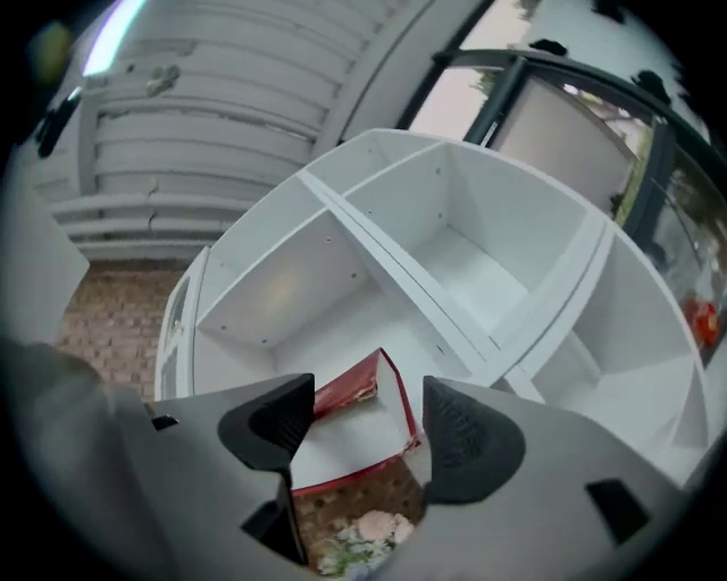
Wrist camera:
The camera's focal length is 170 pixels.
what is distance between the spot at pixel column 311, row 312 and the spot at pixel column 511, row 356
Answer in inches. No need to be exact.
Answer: 18
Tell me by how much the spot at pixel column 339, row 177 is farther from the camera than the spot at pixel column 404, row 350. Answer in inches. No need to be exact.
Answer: 6
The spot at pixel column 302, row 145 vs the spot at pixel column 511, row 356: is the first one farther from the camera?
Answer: yes
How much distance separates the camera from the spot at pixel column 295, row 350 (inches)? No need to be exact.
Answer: 19
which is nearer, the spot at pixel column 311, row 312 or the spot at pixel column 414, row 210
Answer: spot at pixel column 414, row 210
